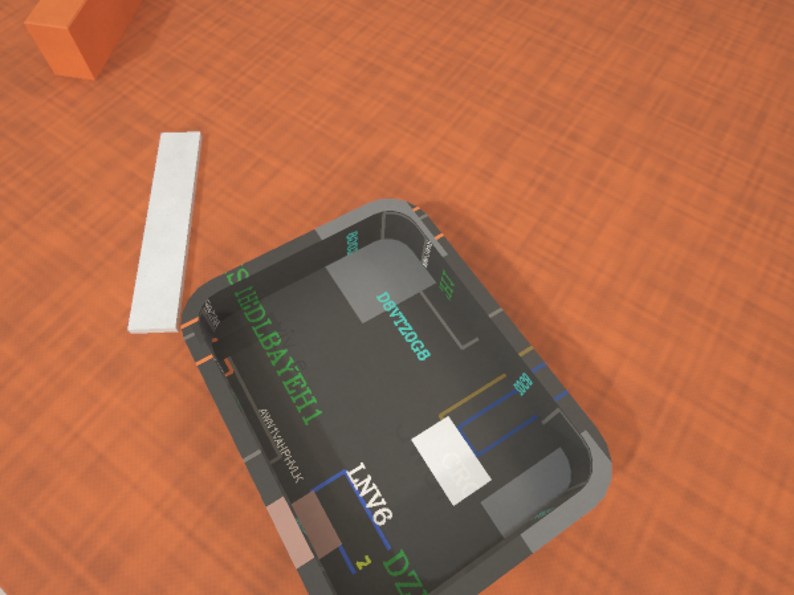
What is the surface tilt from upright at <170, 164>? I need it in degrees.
90
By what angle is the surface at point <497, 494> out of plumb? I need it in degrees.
90
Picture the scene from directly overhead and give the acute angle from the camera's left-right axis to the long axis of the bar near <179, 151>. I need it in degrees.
86
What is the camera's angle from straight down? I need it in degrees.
27
